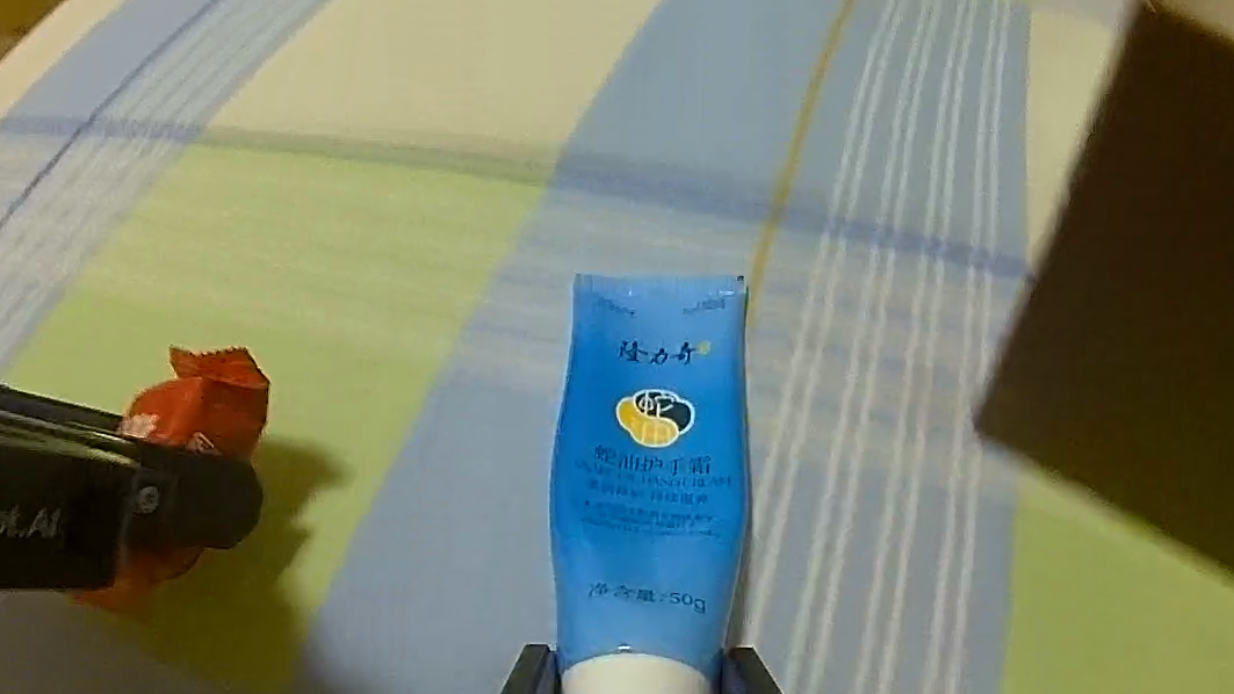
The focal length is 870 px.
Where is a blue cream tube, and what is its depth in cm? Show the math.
Pixel: (654, 461)
Opposite edges: (550, 548), (747, 548)
Span in pixels = 747 - 550 = 197 px
Physical span ≈ 3.7 cm
Distance = focal length * physical span / span in pixels = 870 * 3.7 / 197 = 16.3 cm
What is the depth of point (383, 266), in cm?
23.8
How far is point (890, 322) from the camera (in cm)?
22.2
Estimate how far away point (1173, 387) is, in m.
0.152
